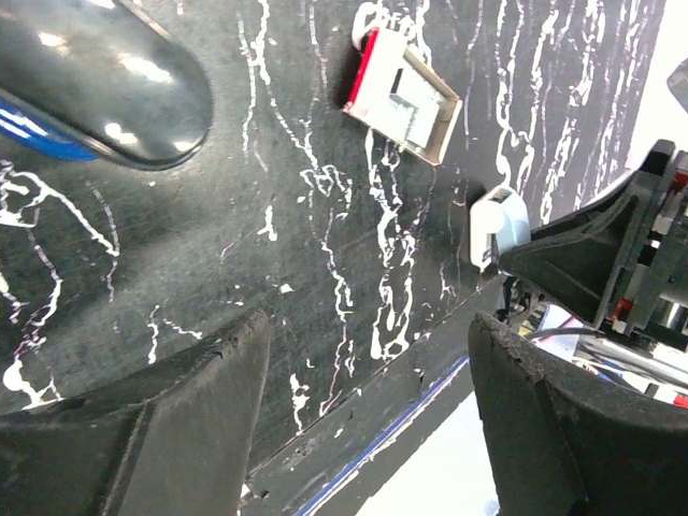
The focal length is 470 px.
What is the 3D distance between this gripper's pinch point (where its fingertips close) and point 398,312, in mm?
158

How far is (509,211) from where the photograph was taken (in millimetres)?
328

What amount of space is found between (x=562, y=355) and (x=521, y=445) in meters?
0.698

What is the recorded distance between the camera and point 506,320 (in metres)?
0.462

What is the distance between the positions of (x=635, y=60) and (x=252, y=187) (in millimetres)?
531

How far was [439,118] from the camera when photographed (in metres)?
0.249

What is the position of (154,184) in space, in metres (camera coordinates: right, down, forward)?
(-0.064, -0.025, 0.161)

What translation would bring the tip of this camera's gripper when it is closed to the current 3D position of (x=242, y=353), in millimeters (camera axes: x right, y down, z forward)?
(-34, 5, -28)

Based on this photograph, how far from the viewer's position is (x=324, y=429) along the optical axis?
0.287 metres

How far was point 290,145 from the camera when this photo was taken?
0.198m

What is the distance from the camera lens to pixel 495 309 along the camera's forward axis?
431mm

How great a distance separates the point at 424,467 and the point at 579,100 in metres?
0.373

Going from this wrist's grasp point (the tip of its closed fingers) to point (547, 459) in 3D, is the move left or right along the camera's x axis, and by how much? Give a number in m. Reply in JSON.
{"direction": "right", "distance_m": 0.029}

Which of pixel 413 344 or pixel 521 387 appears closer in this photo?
pixel 521 387

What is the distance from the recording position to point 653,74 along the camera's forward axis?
57.9 cm

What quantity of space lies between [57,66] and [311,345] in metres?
0.189

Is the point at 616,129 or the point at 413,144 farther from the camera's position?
the point at 616,129

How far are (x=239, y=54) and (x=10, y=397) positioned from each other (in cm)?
13.5

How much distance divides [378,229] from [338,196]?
0.136 feet

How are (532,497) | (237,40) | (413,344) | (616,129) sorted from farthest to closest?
(616,129)
(413,344)
(237,40)
(532,497)

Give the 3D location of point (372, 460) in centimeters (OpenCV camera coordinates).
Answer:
(2.2, 15.0, 34.2)

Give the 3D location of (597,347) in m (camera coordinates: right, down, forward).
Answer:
(0.415, 0.147, 0.731)

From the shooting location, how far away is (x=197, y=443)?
9.1 centimetres

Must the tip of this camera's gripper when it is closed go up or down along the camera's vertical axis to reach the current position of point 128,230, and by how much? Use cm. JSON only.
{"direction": "up", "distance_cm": 2.8}

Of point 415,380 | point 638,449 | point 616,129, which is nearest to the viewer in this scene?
point 638,449

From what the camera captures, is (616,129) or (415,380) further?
(616,129)

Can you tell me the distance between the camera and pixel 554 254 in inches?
11.58
